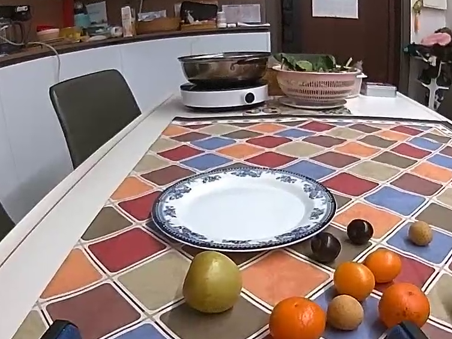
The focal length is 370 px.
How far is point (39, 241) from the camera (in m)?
0.407
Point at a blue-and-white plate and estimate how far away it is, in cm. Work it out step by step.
Position in the image: (233, 207)
Edges: (152, 208), (335, 208)
Size in the image = 335 − 152 = 183 px
Real size ≈ 21.6 cm
Distance = focal length × real size / size in the image = 370 × 21.6 / 183 = 43.7 cm
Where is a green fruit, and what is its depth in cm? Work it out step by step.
Position in the image: (213, 280)
Edges: (201, 312), (224, 255)
Size in the image = √((224 − 201)² + (312 − 255)²) = 61 px
Real size ≈ 4.8 cm
Distance = focal length × real size / size in the image = 370 × 4.8 / 61 = 29.1 cm
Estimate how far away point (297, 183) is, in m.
0.496
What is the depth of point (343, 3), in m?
2.178
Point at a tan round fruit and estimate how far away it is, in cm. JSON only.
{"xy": [346, 313], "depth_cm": 26.1}
